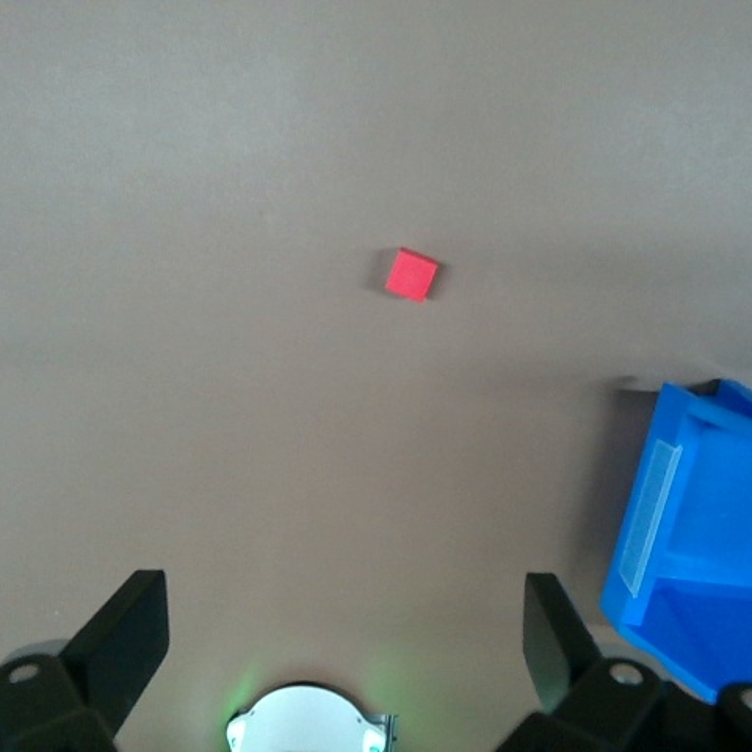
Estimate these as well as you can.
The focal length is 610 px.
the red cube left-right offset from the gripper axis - right: 35 millimetres
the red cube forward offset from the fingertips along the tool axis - 368 millimetres
